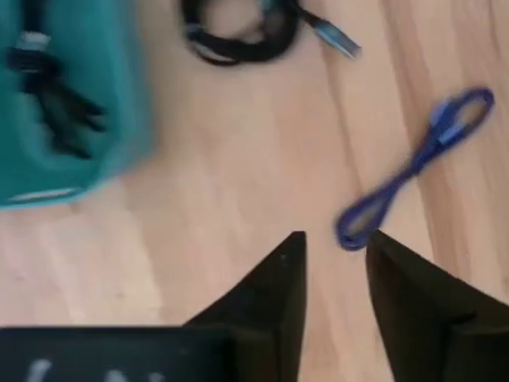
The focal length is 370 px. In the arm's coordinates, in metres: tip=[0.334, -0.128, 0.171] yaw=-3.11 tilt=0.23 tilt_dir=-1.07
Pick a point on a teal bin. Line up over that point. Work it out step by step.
Teal bin: pixel (3, 171)
Where the gripper would land: (344, 172)
Gap right in the picture ≈ -0.261 m
Gap up in the picture ≈ 0.004 m
Picture right, in the arm's axes = (cos(yaw), sin(yaw)) = (cos(-3.11), sin(-3.11)) = (-1.000, -0.032)
Picture up, in the arm's axes = (-sin(yaw), cos(yaw)) = (0.032, -1.000)
Move = gap right * picture right + gap up * picture up = -0.261 * (-1.000, -0.032) + 0.004 * (0.032, -1.000) = (0.261, 0.004) m
Target = tip + move = (0.334, -0.128) + (0.261, 0.004) = (0.595, -0.124) m
Length of the move = sqrt(0.261^2 + 0.004^2) = 0.261 m
Lined up before the move (within 0.02 m)? 0.261 >= 0.02, so no
